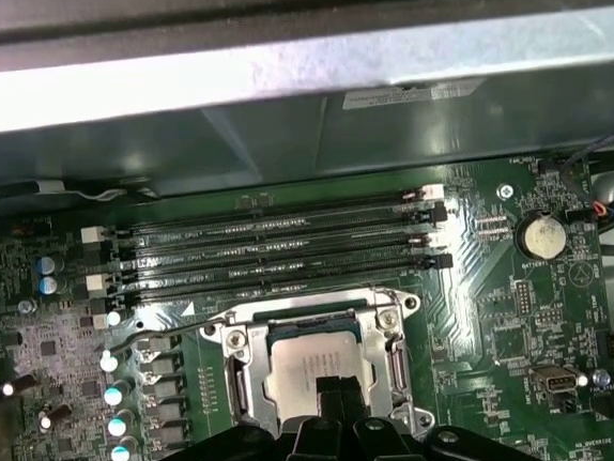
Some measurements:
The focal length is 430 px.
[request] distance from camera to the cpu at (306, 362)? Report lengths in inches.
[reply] Its depth is about 7.5 inches.
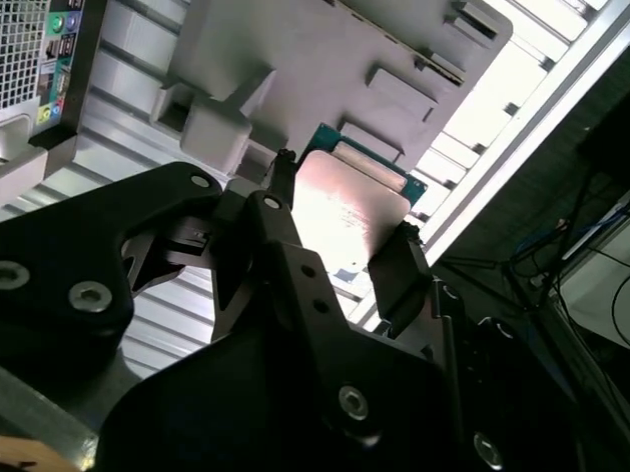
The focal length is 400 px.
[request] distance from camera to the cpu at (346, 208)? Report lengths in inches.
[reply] Its depth is about 5.8 inches.
